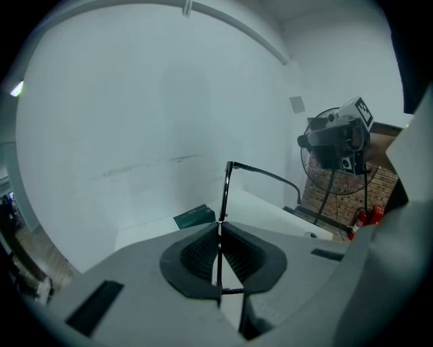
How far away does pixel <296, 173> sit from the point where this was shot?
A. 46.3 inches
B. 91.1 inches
A
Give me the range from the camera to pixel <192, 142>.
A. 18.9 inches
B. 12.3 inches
A
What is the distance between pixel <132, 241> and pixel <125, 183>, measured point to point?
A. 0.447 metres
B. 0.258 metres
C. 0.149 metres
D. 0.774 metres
B
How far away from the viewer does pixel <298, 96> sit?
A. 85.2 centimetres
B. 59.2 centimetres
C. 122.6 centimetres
A
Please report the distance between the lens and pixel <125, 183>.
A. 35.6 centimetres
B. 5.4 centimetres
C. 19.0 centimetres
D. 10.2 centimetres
A
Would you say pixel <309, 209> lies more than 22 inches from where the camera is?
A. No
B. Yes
B
